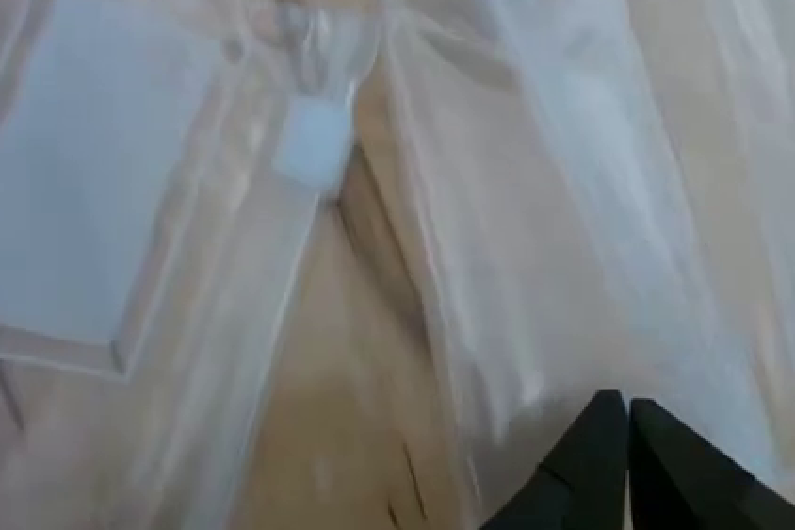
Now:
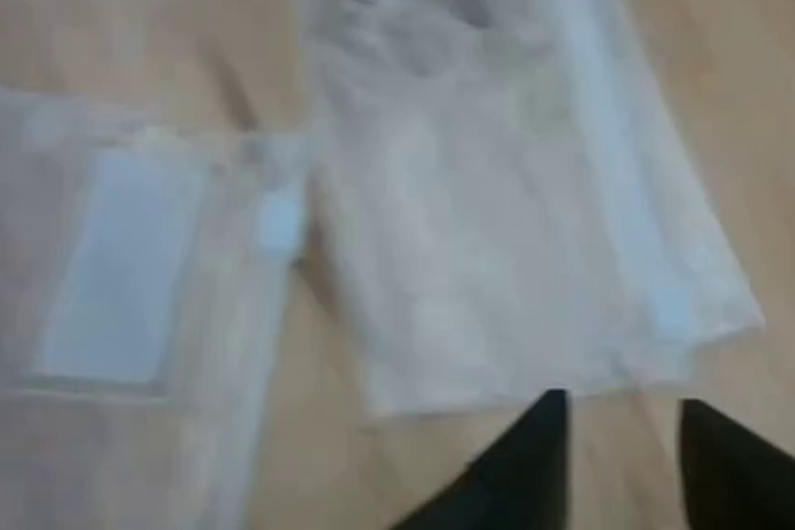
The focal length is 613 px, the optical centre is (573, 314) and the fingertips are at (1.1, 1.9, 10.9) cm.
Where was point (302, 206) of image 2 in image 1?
[351, 126]
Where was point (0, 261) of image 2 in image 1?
out of view
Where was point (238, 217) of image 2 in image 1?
[254, 126]
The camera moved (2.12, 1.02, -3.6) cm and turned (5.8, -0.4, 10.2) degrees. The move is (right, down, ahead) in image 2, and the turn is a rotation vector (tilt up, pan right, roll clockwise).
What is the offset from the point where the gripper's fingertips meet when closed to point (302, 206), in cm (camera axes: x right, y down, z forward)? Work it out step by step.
Same point in image 1: (351, 126)
Lens distortion: small
With the camera's turn undone = (351, 126) rotated by (-5.8, 0.4, -10.2) degrees = (337, 233)
Disparity in x = 337 − 302 = 35 px
Pixels from centre = 337 − 573 = -236 px
Depth = (focal length × move right − pixels from centre × move ahead) / disparity = (613 × 2.12 − (-236) × (-3.6)) / 35 = (1299.56 − 849.6) / 35 = 449.96 / 35 = 12.9 cm
Right of the camera = (x − centre x) × depth / focal length = (302 − 573) × 12.9 / 613 = -5.7 cm
Down from the camera = (y − centre y) × depth / focal length = (206 − 314) × 12.9 / 613 = -2.3 cm
Offset = (right, down, depth) − fingertips = (-5.7, -2.3, 12.9) − (1.1, 1.9, 10.9) = (-6.8, -4.2, 2.0) cm
Would the fingertips close on that exact spot? no
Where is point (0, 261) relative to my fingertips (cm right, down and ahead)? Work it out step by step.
Same point in image 1: out of view, so can't triangulate
Depth ≈ 10.9 cm
Right of the camera = (x − centre x) × depth / focal length = (0 − 573) × 10.9 / 613 = -10.2 cm
Down from the camera = (y − centre y) × depth / focal length = (261 − 314) × 10.9 / 613 = -0.9 cm
Offset = (right, down, depth) − fingertips = (-10.2, -0.9, 10.9) − (1.1, 1.9, 10.9) = (-11.3, -2.8, 0.0) cm
Would the fingertips close on that exact spot? no
